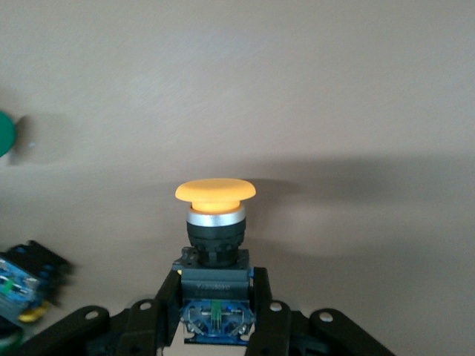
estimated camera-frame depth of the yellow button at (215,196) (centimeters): 12.6
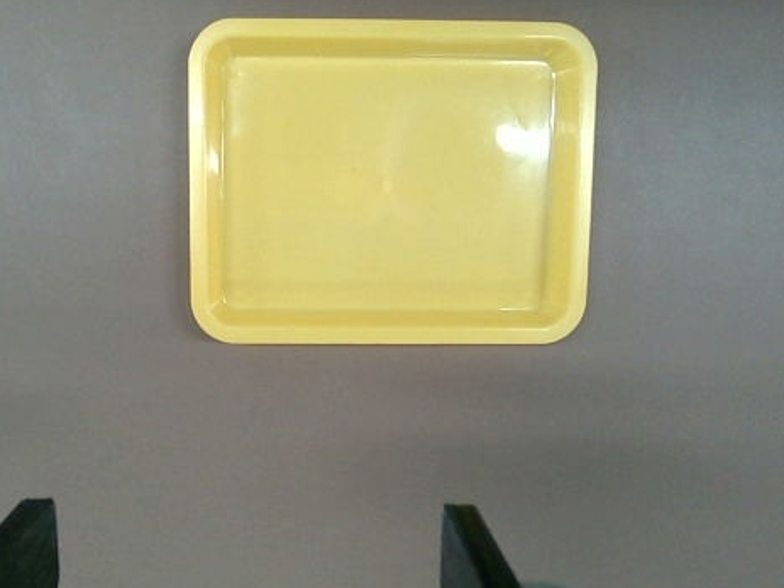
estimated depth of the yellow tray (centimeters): 56.9
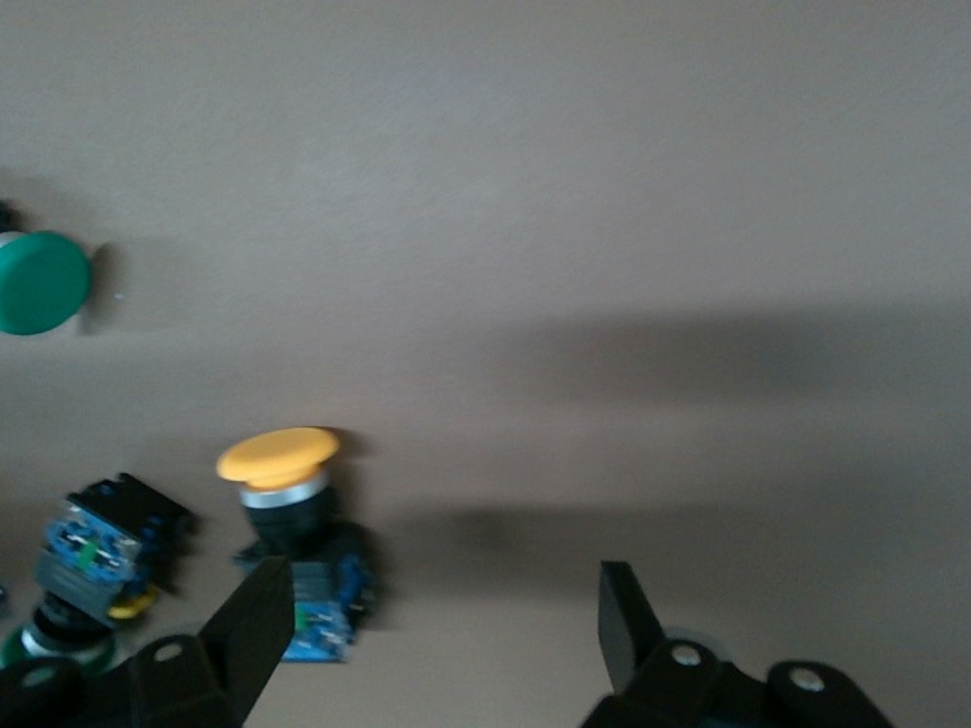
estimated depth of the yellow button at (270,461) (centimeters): 19.4
